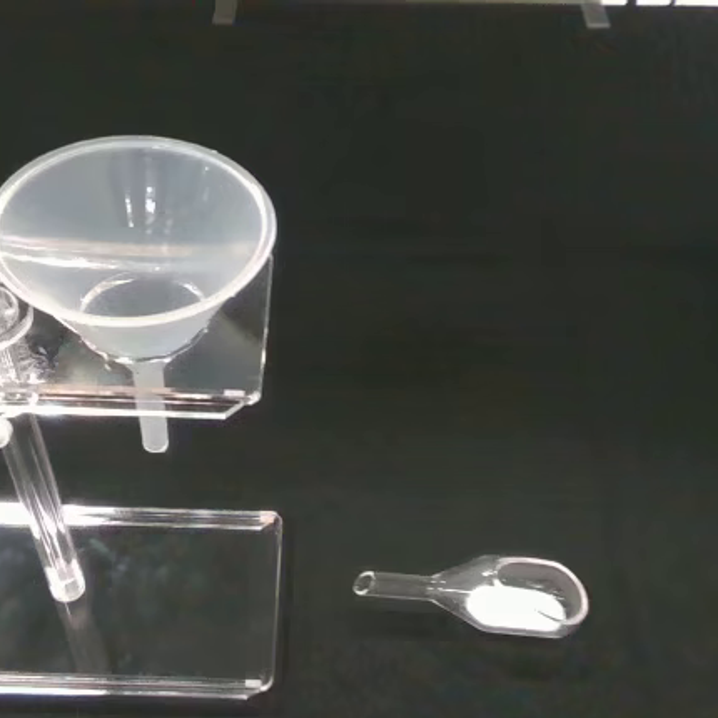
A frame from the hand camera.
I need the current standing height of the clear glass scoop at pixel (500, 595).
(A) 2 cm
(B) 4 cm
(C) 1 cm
A
